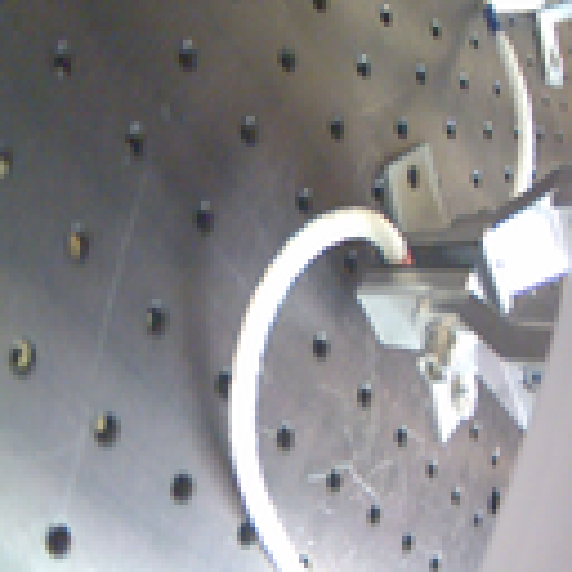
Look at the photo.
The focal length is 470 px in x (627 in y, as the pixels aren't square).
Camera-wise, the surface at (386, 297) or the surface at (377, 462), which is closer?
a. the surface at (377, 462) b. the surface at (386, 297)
b
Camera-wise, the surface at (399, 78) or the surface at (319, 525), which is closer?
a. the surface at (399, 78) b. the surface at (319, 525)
b
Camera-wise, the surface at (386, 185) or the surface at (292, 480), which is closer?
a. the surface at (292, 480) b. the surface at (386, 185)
a
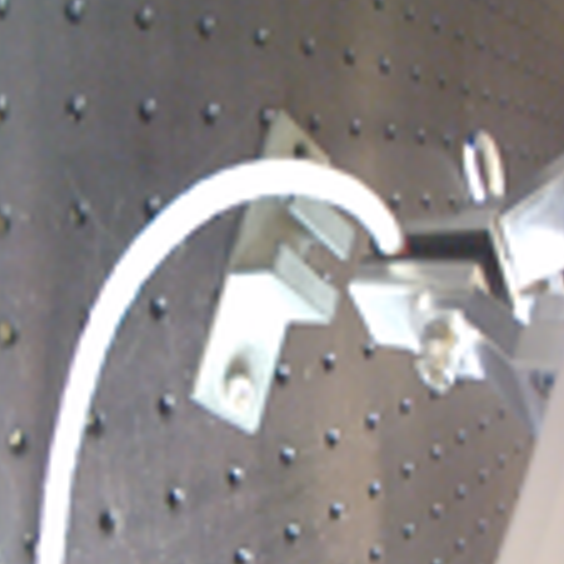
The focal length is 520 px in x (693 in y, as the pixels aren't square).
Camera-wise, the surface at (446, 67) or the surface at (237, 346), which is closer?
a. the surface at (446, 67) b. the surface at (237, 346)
b
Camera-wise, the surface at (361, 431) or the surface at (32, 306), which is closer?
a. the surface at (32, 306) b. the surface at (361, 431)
a
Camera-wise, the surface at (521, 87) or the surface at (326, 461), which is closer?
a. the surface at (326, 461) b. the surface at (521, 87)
a
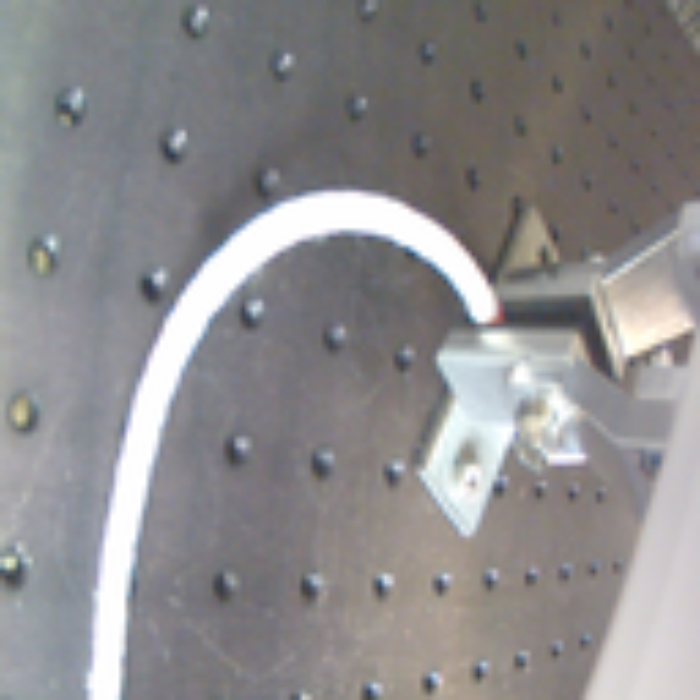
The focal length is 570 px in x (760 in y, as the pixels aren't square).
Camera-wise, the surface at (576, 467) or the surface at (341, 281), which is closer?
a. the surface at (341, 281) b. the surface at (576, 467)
a
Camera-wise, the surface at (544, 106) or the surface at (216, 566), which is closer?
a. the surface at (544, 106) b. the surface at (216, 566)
b
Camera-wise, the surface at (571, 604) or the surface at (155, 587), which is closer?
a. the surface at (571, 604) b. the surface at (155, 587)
b
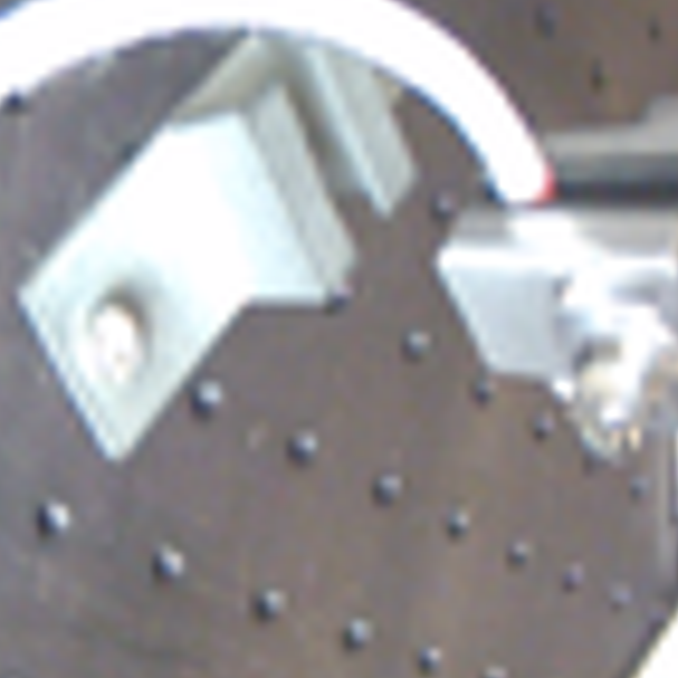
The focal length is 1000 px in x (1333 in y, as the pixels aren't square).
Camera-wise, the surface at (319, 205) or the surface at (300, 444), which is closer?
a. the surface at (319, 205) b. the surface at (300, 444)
a
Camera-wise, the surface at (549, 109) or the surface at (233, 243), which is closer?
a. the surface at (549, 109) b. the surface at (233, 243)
b
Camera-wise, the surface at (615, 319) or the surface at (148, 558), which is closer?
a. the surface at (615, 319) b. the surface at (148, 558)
a
